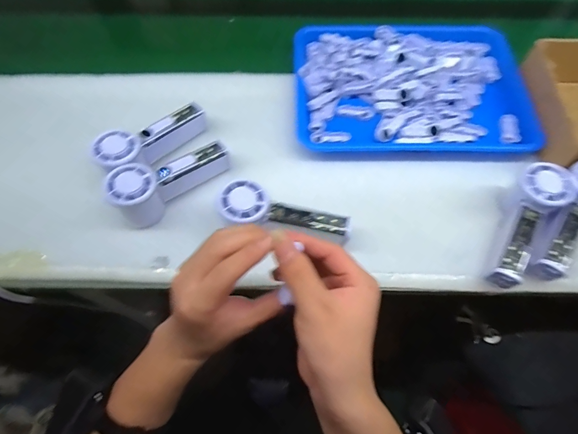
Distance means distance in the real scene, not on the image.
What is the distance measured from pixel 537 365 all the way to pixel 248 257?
49.5 cm

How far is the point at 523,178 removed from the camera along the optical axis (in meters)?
0.41

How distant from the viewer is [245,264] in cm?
26.5

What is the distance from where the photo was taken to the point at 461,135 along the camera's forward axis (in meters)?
0.49

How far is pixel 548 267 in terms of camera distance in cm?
38.4

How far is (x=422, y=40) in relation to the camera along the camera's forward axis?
56.5 cm

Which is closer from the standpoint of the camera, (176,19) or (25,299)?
(25,299)

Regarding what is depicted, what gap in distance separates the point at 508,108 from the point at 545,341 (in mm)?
345

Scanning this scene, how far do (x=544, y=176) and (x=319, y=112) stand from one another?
293 mm

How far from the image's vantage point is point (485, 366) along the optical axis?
555 millimetres

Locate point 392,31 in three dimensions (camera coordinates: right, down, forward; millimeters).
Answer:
(169, -303, 568)

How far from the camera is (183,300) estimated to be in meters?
0.27

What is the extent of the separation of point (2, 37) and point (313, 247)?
77.9 cm

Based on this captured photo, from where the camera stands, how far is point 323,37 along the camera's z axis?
56.6cm

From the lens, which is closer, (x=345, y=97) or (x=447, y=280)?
(x=447, y=280)

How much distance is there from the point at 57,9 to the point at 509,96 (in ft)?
2.81

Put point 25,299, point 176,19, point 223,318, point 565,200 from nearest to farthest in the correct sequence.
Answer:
point 223,318 → point 565,200 → point 25,299 → point 176,19

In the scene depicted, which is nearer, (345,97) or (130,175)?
(130,175)

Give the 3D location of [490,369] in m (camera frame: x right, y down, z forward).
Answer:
(0.317, 0.240, 0.547)

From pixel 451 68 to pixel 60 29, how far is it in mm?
774

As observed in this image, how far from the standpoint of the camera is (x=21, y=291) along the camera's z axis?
1.396 feet

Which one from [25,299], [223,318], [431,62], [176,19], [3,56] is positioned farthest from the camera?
[176,19]

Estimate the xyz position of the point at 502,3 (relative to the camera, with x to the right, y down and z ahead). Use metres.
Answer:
(0.427, -0.427, 0.697)
